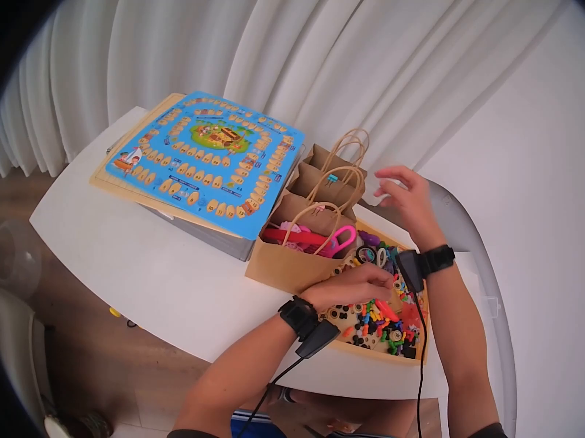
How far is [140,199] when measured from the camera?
0.888 feet

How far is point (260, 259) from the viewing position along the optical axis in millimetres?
298

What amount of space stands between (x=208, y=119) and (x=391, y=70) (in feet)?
2.035

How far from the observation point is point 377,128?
780 mm

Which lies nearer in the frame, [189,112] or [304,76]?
[189,112]

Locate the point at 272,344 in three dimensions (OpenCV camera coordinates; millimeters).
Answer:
(-32, 172, 276)

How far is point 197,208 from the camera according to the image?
0.283m

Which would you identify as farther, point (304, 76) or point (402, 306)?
point (304, 76)

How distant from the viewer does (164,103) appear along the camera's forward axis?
37.7 cm

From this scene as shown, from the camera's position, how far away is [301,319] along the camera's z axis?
0.973 ft

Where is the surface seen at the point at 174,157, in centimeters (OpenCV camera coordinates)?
(-18.8, -9.8, 31.3)

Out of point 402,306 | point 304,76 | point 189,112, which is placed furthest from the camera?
point 304,76

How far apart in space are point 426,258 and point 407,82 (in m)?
0.685

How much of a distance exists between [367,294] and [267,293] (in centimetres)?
18.1

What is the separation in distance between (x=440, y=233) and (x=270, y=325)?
0.955ft

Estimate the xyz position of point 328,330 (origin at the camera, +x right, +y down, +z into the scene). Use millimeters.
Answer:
(50, 164, 299)

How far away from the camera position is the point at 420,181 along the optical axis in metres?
0.329

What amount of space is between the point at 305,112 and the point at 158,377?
118.7 centimetres

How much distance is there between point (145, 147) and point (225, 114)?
175 millimetres

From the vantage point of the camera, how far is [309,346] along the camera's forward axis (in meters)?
0.292

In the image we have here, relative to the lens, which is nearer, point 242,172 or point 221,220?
point 221,220

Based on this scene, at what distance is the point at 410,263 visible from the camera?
0.306 meters

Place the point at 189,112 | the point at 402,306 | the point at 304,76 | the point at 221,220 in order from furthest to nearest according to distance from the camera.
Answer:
the point at 304,76 → the point at 402,306 → the point at 189,112 → the point at 221,220
